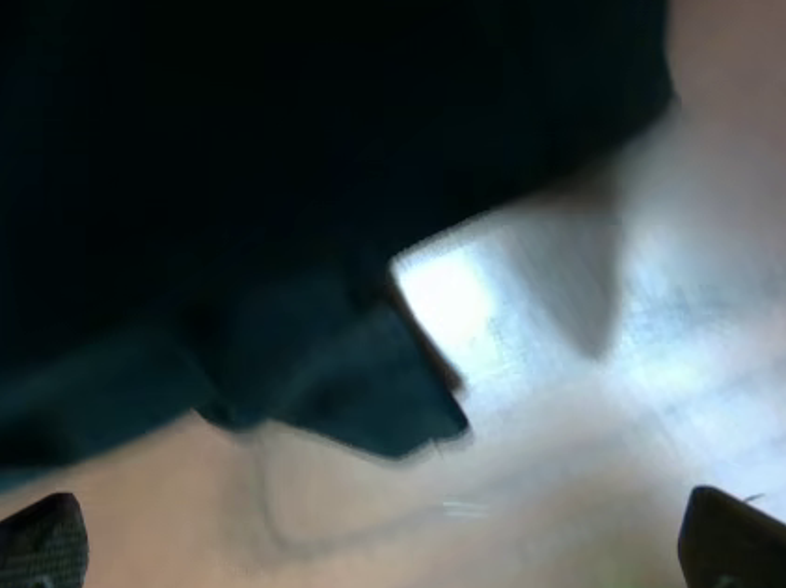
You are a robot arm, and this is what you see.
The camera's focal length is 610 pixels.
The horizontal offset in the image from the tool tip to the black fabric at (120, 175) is 3.7 centimeters left.
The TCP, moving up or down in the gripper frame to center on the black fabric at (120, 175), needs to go 5.4 centimeters up.
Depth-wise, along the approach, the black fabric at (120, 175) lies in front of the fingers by 1.6 centimeters.
